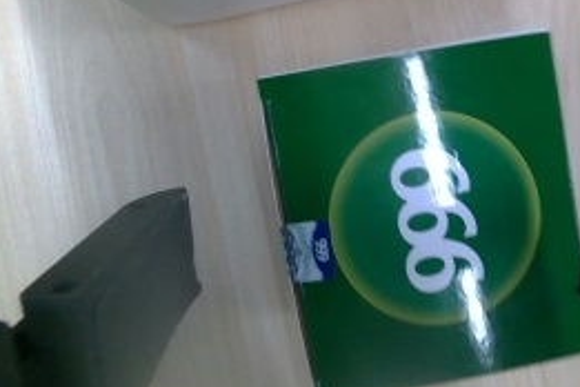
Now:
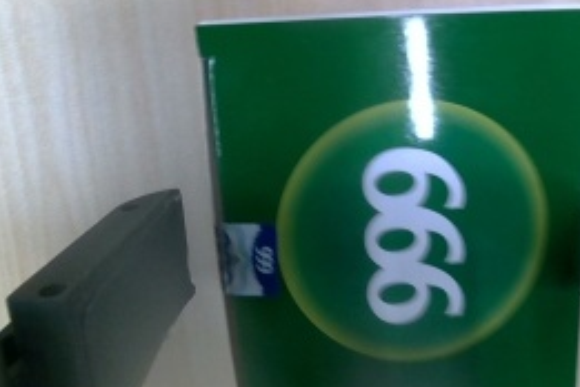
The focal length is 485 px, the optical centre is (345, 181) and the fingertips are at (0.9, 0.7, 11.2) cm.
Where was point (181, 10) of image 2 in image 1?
[227, 87]
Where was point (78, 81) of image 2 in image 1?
[149, 150]
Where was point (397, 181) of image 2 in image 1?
[416, 175]
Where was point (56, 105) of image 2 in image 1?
[131, 168]
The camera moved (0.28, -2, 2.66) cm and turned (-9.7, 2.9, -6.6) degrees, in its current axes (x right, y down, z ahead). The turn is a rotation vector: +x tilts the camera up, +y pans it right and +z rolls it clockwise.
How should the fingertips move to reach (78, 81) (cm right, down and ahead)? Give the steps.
In image 1: (149, 150)
Lens distortion: small
Corrected for the turn = (149, 150) rotated by (9.7, -2.9, 6.6) degrees = (123, 39)
Disparity in x = 123 - 78 = 45 px
Pixels from centre = 123 - 345 = -222 px
Depth = (focal length · move right - pixels from centre · move ahead) / disparity = (485 · 0.28 - (-222) · 2.66) / 45 = (135.8 - (-590.52)) / 45 = 726.32 / 45 = 16.1 cm
Right of the camera = (x - centre x) · depth / focal length = (78 - 345) · 16.1 / 485 = -8.9 cm
Down from the camera = (y - centre y) · depth / focal length = (81 - 181) · 16.1 / 485 = -3.3 cm
Offset = (right, down, depth) - fingertips = (-8.9, -3.3, 16.1) - (0.9, 0.7, 11.2) = (-9.8, -4.0, 4.9) cm
If I closed now, would that point be between the fingertips? no
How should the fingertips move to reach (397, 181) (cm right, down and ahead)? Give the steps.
In image 1: (416, 175)
Lens distortion: small
Corrected for the turn = (416, 175) rotated by (9.7, -2.9, 6.6) degrees = (397, 99)
Disparity in y = 99 - 181 = -82 px
Pixels from centre = 99 - 181 = -82 px
Depth = (focal length · move down - pixels from centre · move ahead) / disparity = (485 · (-2) - (-82) · 2.66) / (-82) = (-970 - (-218.12)) / (-82) = -751.88 / (-82) = 9.2 cm
Right of the camera = (x - centre x) · depth / focal length = (397 - 345) · 9.2 / 485 = 1.0 cm
Down from the camera = (y - centre y) · depth / focal length = (181 - 181) · 9.2 / 485 = 0.0 cm
Offset = (right, down, depth) - fingertips = (1.0, 0.0, 9.2) - (0.9, 0.7, 11.2) = (0.1, -0.7, -2.0) cm
If I closed now, would that point be between the fingertips? maybe
